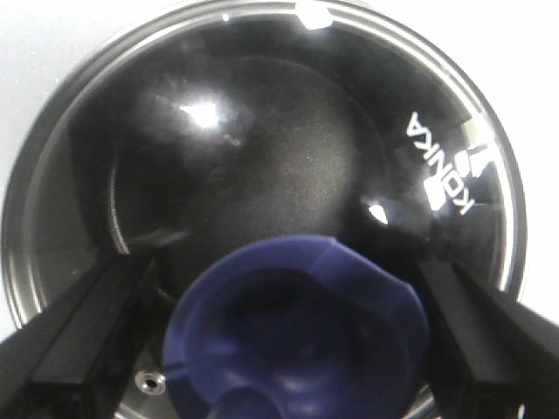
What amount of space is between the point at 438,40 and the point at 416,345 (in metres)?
0.185

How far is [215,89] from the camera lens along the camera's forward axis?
0.538ft

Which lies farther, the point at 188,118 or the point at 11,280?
the point at 188,118

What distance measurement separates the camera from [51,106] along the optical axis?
0.130m

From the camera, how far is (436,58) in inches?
5.21

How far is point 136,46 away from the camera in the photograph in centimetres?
12.7

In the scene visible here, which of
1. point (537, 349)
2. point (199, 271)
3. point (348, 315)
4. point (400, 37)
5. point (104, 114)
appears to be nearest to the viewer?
point (537, 349)

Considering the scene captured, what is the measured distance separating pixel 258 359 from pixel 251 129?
0.099m

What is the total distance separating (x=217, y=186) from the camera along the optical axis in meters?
0.179

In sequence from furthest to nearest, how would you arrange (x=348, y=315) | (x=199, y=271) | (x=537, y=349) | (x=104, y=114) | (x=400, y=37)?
(x=199, y=271), (x=104, y=114), (x=400, y=37), (x=348, y=315), (x=537, y=349)

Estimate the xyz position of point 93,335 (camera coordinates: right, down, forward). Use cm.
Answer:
(-3.4, 2.7, 7.9)

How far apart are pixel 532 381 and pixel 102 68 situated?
13.0 centimetres

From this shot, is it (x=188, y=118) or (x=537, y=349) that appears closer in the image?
(x=537, y=349)

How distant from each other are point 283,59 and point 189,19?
4.6 cm

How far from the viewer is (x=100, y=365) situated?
0.248 feet

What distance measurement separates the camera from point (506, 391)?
0.073 meters

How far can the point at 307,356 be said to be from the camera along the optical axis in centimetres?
9.6

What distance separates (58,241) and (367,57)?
0.408 feet

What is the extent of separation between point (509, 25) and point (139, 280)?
9.19 inches

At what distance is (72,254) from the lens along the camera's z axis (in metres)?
0.160

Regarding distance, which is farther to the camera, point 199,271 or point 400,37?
point 199,271

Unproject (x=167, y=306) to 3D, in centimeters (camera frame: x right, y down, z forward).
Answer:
(-3.1, 3.2, 11.7)

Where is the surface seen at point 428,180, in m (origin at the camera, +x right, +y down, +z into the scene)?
(0.053, -0.004, 0.154)
